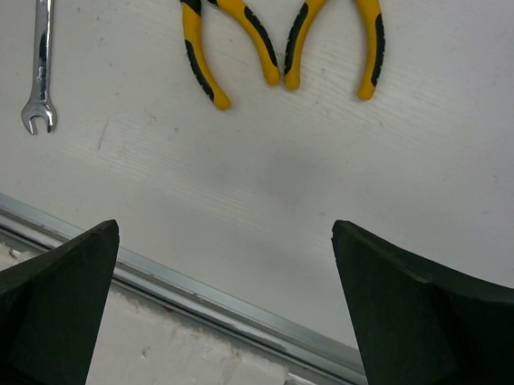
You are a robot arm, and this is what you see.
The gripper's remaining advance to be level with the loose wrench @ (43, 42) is 19.3 centimeters.
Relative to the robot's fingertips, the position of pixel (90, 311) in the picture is lower.
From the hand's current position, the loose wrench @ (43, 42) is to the left.
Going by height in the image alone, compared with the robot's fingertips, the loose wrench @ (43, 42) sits higher.
